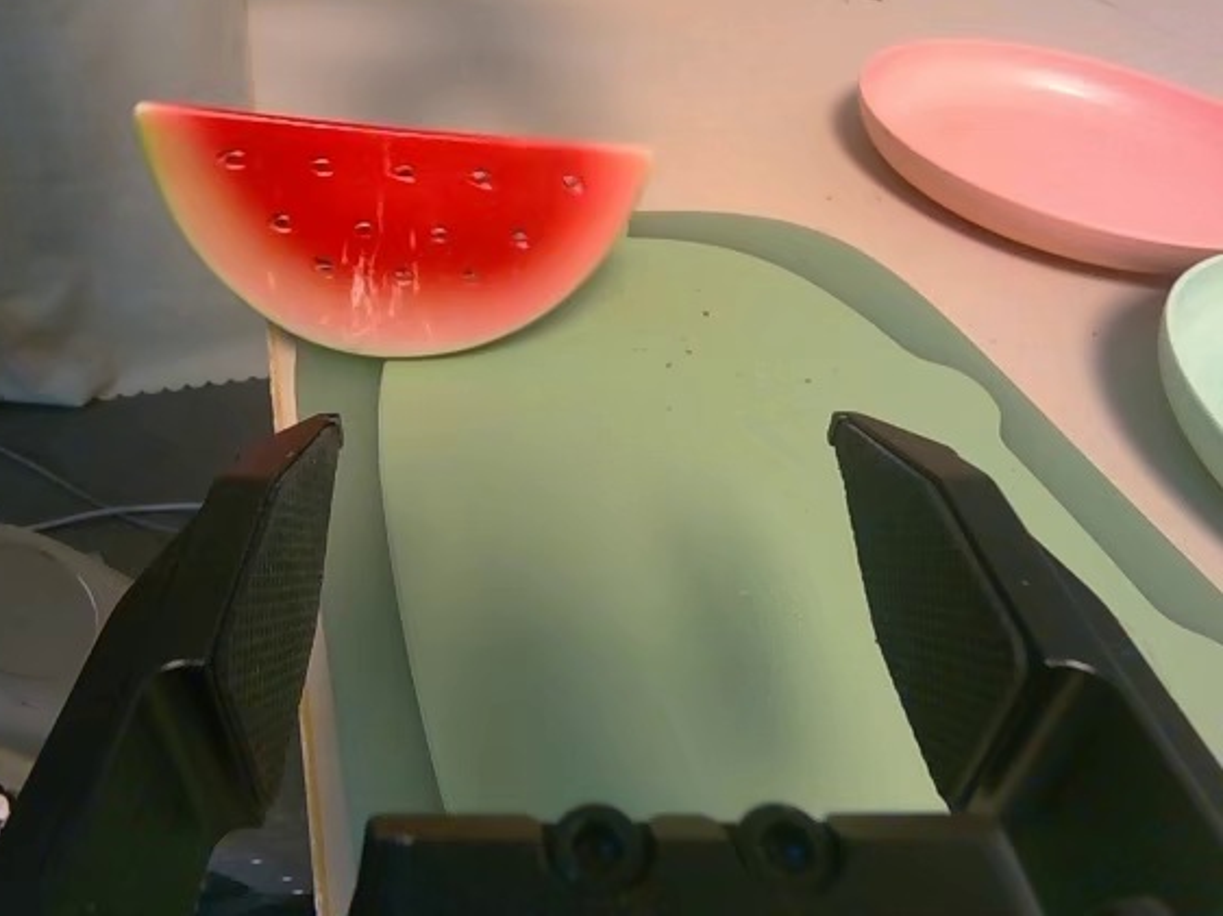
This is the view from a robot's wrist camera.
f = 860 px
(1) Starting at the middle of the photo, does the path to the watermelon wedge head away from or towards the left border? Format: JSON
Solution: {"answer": "towards"}
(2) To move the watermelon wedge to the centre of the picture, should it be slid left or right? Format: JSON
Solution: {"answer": "right"}
